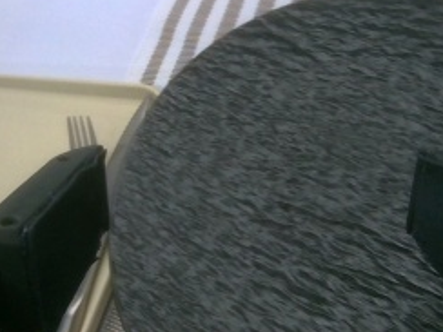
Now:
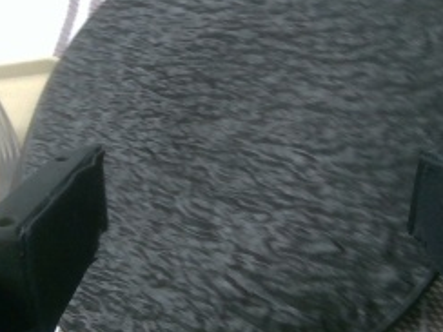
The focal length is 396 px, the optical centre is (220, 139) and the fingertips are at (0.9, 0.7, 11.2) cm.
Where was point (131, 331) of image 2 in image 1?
out of view
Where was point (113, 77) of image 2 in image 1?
[216, 120]
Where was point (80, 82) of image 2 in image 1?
[180, 119]
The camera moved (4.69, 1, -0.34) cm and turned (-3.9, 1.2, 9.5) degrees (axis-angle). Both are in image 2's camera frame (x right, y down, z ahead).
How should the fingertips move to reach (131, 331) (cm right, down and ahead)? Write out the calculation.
Same point in image 1: out of view, so can't triangulate
Estimated depth ≈ 15.2 cm
Right of the camera = (x - centre x) · depth / focal length = (131 - 220) · 15.2 / 396 = -3.4 cm
Down from the camera = (y - centre y) · depth / focal length = (331 - 139) · 15.2 / 396 = 7.4 cm
From the fingertips = (right, down, depth) - fingertips = (-3.4, 7.4, 15.2) - (0.9, 0.7, 11.2) = (-4.3, 6.7, 4.0) cm
Between the fingers? no
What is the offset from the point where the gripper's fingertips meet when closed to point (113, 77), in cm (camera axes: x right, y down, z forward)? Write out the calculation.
Same point in image 1: (216, 120)
Lens distortion: small
Corrected for the turn = (216, 120) rotated by (3.9, -1.2, -9.5) degrees = (202, 95)
Parallax in x = 202 - 113 = 89 px
Pixels from centre = 202 - 220 = -18 px
Depth = (focal length · move right - pixels from centre · move ahead) / parallax = (396 · 4.69 - (-18) · (-0.34)) / 89 = (1857.24 - 6.12) / 89 = 1851.12 / 89 = 20.8 cm
Right of the camera = (x - centre x) · depth / focal length = (113 - 220) · 20.8 / 396 = -5.6 cm
Down from the camera = (y - centre y) · depth / focal length = (77 - 139) · 20.8 / 396 = -3.3 cm
From the fingertips = (right, down, depth) - fingertips = (-5.6, -3.3, 20.8) - (0.9, 0.7, 11.2) = (-6.5, -4.0, 9.6) cm
Between the fingers? no
